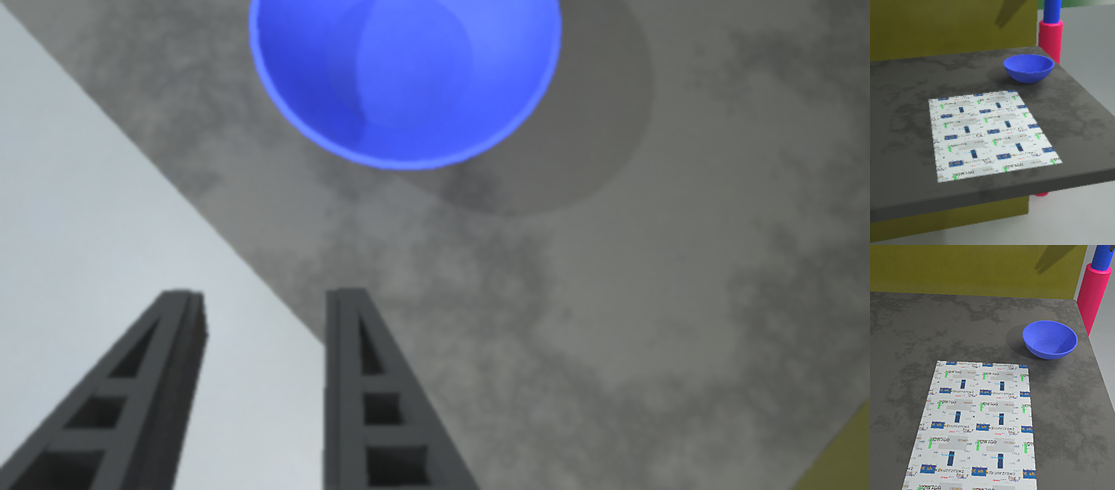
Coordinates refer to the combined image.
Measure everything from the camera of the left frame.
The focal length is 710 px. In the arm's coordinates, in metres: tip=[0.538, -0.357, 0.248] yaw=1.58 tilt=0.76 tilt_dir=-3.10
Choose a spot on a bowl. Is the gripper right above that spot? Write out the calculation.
Bowl: at (405, 24)
Where the gripper would land, going straight down: (328, 346)
Gap right in the image ≈ 0.036 m
Gap up in the image ≈ 0.149 m
Image right, in the arm's axes = (cos(yaw), sin(yaw)) = (cos(1.58), sin(1.58)) = (-0.009, 1.000)
Image up, in the arm's axes = (-sin(yaw), cos(yaw)) = (-1.000, -0.009)
Move = gap right × image right + gap up × image up = 0.036 × (-0.009, 1.000) + 0.149 × (-1.000, -0.009) = (-0.149, 0.035) m
New position = tip + move = (0.538, -0.357) + (-0.149, 0.035) = (0.389, -0.322) m
Distance to move = √((-0.149)² + 0.035²) = 0.153 m
Lined up (within 0.02 m)? 0.153 ≥ 0.02, so no
